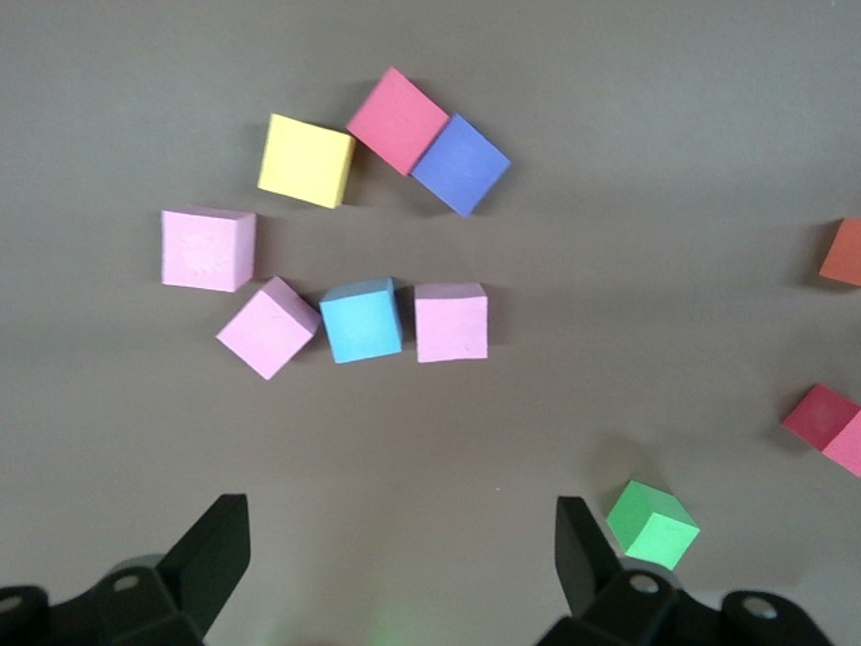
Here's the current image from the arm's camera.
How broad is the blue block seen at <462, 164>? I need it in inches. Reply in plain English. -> The estimated width of the blue block seen at <462, 164> is 2.3in.
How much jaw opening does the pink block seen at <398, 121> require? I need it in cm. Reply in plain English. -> The pink block seen at <398, 121> has a width of 6.0cm.
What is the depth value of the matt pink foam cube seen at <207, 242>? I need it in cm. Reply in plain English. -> From the viewpoint of this photo, the matt pink foam cube seen at <207, 242> is 43.9cm away.
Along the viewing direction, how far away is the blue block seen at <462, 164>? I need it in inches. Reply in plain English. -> The estimated depth of the blue block seen at <462, 164> from the camera is 16.9in.
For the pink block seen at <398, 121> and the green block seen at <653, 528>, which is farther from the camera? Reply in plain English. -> Of the two, the pink block seen at <398, 121> and the green block seen at <653, 528>, the farther is the green block.
